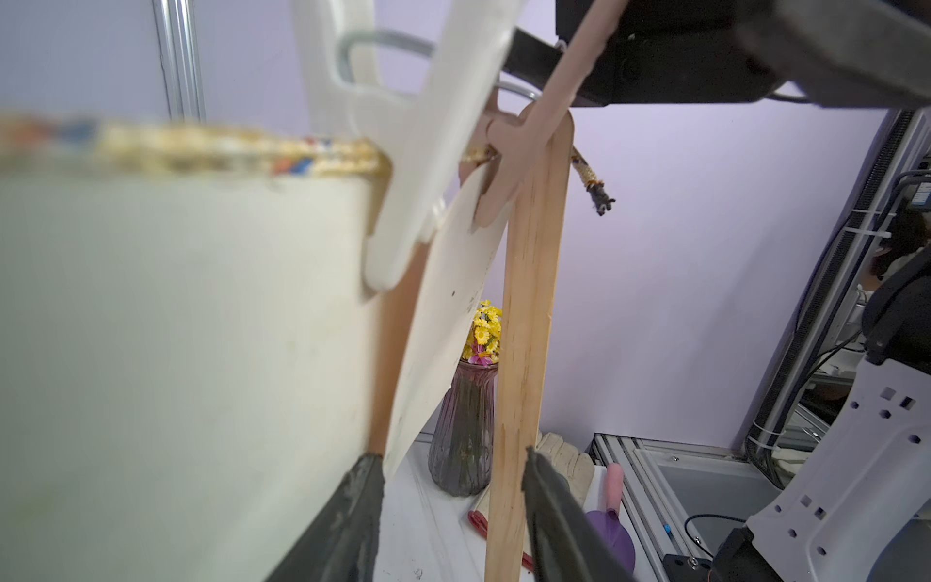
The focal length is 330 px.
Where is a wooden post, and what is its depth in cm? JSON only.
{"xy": [535, 227], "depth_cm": 16.6}
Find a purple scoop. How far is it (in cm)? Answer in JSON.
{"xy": [612, 532], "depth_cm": 43.9}
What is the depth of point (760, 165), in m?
0.491
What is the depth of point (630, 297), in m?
0.560
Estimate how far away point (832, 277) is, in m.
0.518
